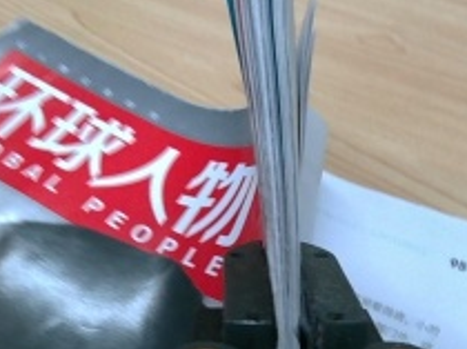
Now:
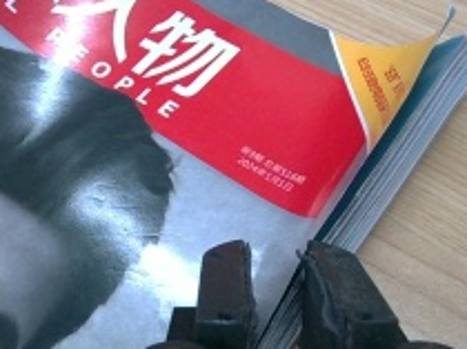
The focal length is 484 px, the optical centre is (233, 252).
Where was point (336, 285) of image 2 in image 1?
on the gripper
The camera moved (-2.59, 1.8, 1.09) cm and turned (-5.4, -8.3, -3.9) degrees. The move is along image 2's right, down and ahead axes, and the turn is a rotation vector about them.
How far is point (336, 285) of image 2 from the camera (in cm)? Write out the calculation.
Same point in image 1: it moves with the camera, so can't triangulate
Depth ≈ 8.4 cm
